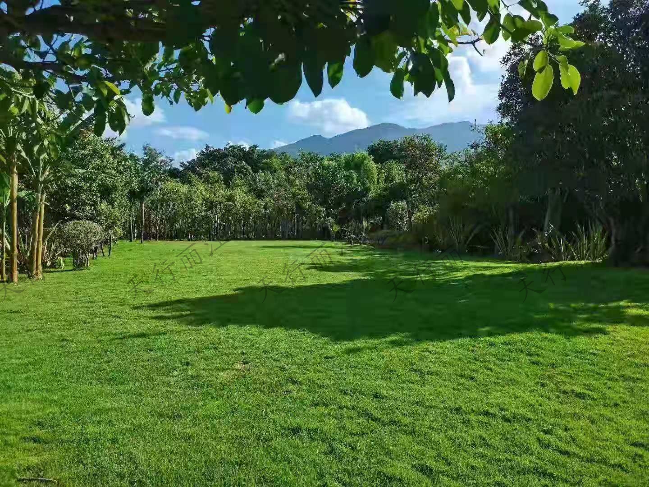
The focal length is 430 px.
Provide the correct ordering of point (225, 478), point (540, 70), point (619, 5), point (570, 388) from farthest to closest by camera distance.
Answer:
point (619, 5)
point (570, 388)
point (225, 478)
point (540, 70)

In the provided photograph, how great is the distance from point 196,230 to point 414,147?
14.4m

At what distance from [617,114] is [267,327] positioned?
764 cm

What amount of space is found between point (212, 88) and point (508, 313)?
497cm

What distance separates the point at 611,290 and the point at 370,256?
7.40 m

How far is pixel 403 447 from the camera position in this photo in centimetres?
231

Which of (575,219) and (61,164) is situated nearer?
(61,164)

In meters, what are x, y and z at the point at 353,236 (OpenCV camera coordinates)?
(1.44, -0.37, 21.28)

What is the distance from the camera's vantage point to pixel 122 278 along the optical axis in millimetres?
8625

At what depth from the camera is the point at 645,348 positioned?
385 centimetres

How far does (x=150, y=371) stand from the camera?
3488mm

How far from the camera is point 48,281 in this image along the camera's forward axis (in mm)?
8195

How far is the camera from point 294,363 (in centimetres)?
364

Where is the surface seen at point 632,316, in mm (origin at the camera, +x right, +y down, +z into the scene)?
(3518, 836, 4902)

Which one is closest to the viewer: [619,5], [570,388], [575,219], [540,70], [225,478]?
[540,70]

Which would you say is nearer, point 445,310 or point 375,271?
point 445,310

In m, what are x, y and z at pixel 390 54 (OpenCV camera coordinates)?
(0.17, -0.49, 1.12)

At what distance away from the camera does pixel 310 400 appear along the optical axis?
2912 millimetres

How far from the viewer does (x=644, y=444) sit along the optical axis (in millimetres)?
2328

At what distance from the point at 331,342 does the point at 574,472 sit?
241cm

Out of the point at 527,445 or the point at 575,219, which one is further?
the point at 575,219

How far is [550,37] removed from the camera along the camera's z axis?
1443mm

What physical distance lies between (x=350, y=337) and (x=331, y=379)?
3.75ft
